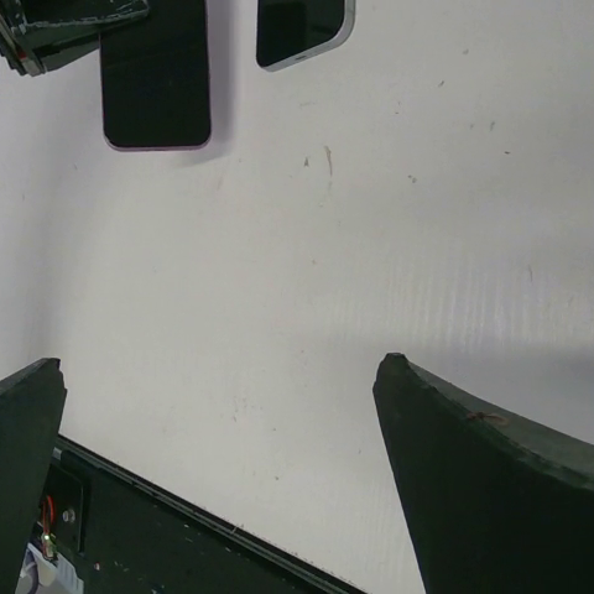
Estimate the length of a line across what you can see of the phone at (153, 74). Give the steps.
Physical size ≈ 7.4 cm
Opposite edges: (102, 76), (209, 73)
Apparent size = √((209 − 102)² + (76 − 73)²) = 107 px
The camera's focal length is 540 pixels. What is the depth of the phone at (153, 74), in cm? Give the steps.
Distance from the camera = focal length × physical size / apparent size = 540 × 7.4 / 107 = 37.3 cm
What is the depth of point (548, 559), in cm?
7.0
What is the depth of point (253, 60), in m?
0.358
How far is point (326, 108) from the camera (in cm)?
31.0
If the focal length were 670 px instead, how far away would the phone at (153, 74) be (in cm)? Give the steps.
Distance from the camera = focal length × physical size / apparent size = 670 × 7.4 / 107 = 46.3 cm
